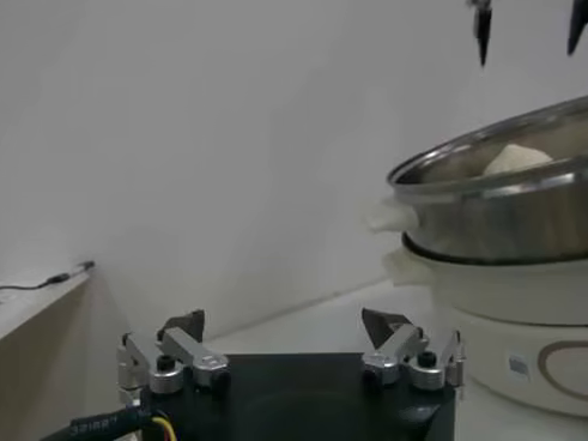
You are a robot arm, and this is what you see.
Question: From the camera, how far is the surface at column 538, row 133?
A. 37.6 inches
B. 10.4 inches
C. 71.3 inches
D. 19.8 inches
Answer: D. 19.8 inches

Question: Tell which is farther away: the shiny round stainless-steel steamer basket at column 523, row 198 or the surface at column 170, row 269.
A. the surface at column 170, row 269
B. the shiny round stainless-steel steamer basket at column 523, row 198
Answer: A. the surface at column 170, row 269

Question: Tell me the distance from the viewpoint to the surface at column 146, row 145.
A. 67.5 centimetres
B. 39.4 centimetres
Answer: A. 67.5 centimetres

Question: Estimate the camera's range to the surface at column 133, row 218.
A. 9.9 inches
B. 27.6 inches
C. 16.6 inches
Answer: B. 27.6 inches

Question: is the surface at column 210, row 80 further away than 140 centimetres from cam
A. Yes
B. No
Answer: B. No

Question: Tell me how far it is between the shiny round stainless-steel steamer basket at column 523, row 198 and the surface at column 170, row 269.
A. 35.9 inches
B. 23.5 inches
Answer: B. 23.5 inches

